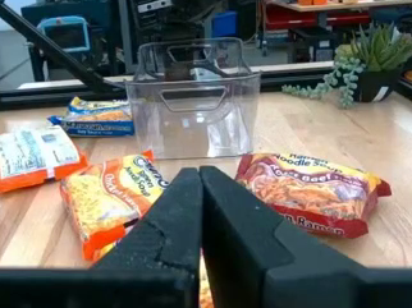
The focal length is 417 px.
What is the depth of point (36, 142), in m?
0.533
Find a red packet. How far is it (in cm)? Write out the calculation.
Position in the image: (306, 187)
Edges: (237, 173), (371, 211)
Apparent size = √((371 − 237)² + (211 − 173)²) = 139 px
Actual size ≈ 12.1 cm
Depth = focal length × actual size / apparent size = 417 × 12.1 / 139 = 36.3 cm
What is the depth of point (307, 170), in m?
0.395
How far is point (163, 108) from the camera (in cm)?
48.6
